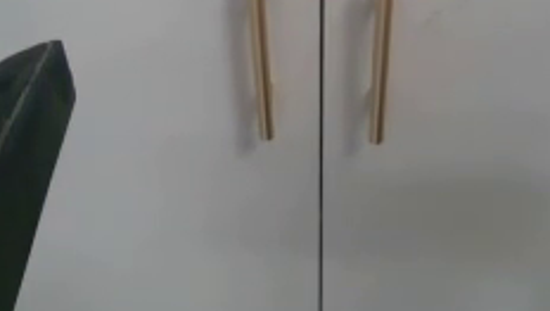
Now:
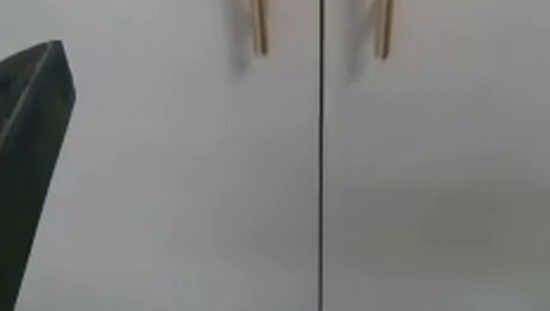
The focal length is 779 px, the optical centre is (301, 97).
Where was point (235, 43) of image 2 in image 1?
[241, 124]
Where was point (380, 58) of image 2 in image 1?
[374, 143]
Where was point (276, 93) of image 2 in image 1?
[279, 165]
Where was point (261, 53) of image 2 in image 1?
[266, 136]
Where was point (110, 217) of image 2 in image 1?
[125, 268]
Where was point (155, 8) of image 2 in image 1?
[169, 93]
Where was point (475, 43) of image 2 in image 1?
[460, 127]
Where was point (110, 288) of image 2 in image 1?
out of view
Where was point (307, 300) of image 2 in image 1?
out of view
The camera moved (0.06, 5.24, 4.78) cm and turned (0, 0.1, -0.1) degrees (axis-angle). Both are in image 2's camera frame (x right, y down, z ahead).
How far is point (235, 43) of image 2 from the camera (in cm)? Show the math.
Match in image 1: (241, 124)
Lens distortion: small
Without the rotation = (241, 124) rotated by (0, -0.1, 0.1) degrees = (240, 124)
Shift in y = 124 - 43 = 81 px
Pixels from centre = 124 - 97 = 27 px
Depth = (focal length × move down - pixels from centre × move ahead) / shift = (779 × 5.24 - 27 × 4.78) / 81 = (4081.96 - 129.06) / 81 = 3952.9 / 81 = 48.8 cm
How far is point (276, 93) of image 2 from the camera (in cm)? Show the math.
Match in image 1: (279, 165)
Lens distortion: small
Without the rotation = (279, 165) rotated by (0, -0.1, 0.1) degrees = (278, 165)
Shift in y = 165 - 93 = 72 px
Pixels from centre = 165 - 97 = 68 px
Depth = (focal length × move down - pixels from centre × move ahead) / shift = (779 × 5.24 - 68 × 4.78) / 72 = (4081.96 - 325.04) / 72 = 3756.92 / 72 = 52.2 cm
